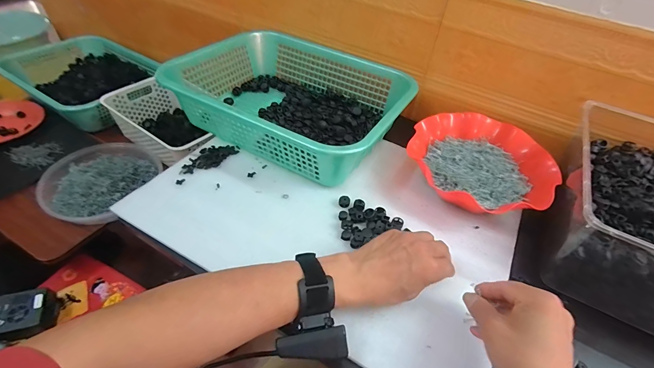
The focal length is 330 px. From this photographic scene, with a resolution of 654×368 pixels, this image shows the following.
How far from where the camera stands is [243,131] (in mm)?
534

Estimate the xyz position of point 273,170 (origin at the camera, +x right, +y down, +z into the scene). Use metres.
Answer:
(-0.088, -0.022, 0.548)

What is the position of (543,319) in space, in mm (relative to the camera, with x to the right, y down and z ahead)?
(185, 116, 270)

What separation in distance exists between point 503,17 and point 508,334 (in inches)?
19.09

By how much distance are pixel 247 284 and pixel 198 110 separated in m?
0.346

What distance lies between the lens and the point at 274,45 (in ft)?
2.402

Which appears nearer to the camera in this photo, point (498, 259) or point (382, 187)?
point (498, 259)

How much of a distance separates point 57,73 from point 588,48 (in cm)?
137.1

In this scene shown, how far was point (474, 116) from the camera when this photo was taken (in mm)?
593

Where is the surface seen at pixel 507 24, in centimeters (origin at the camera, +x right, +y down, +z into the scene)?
(29.4, -25.9, 52.0)

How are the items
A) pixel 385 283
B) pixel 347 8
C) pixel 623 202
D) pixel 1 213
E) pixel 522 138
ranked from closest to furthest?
1. pixel 385 283
2. pixel 623 202
3. pixel 522 138
4. pixel 347 8
5. pixel 1 213

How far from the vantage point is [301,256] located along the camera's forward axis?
1.207ft

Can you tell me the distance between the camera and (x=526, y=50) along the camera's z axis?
1.717 feet

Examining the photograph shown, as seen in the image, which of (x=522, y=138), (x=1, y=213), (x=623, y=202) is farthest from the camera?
(x=1, y=213)

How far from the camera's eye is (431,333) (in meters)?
0.365

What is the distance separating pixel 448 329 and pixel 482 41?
1.539ft

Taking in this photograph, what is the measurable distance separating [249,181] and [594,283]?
487 millimetres

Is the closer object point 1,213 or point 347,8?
point 347,8

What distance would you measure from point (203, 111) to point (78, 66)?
0.860 metres

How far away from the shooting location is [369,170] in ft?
1.836

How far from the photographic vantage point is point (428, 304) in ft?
1.256

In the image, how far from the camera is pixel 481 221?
1.627 feet

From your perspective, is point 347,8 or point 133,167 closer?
point 347,8
